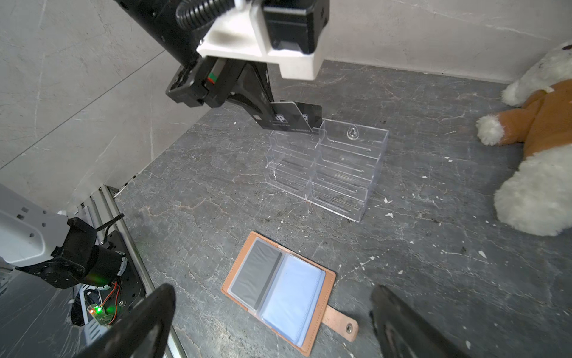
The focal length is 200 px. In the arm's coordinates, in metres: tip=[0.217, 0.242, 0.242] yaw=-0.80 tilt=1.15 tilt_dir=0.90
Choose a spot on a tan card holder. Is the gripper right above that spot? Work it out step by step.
Tan card holder: pixel (328, 280)
Spot straight below the gripper: (319, 327)
Offset right in the image ≈ 0.021 m
Offset up in the image ≈ 0.052 m
Image right, in the arm's axes = (cos(yaw), sin(yaw)) = (cos(-0.80), sin(-0.80)) = (0.697, -0.717)
Image up, in the arm's axes = (-sin(yaw), cos(yaw)) = (0.717, 0.697)
Move = offset right × image right + offset up × image up = 0.021 × (0.697, -0.717) + 0.052 × (0.717, 0.697) = (0.052, 0.021) m
Goal = tip + move = (0.217, 0.242) + (0.052, 0.021) = (0.269, 0.263) m
Distance to move = √(0.052² + 0.021²) = 0.056 m
Lined up (within 0.02 m)? 0.056 ≥ 0.02, so no
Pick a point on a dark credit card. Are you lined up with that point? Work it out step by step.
Dark credit card: pixel (288, 117)
Spot straight below the gripper: (319, 327)
Offset right in the image ≈ 0.009 m, after correcting for the viewing angle (in raw pixels, the point is left of the landing spot)
Offset up in the image ≈ 0.180 m
Image right, in the arm's axes = (cos(yaw), sin(yaw)) = (cos(-0.80), sin(-0.80)) = (0.697, -0.717)
Image up, in the arm's axes = (-sin(yaw), cos(yaw)) = (0.717, 0.697)
Move = offset right × image right + offset up × image up = 0.009 × (0.697, -0.717) + 0.180 × (0.717, 0.697) = (0.135, 0.119) m
Goal = tip + move = (0.217, 0.242) + (0.135, 0.119) = (0.352, 0.361) m
Distance to move = √(0.135² + 0.119²) = 0.180 m
Lined up (within 0.02 m)? 0.180 ≥ 0.02, so no
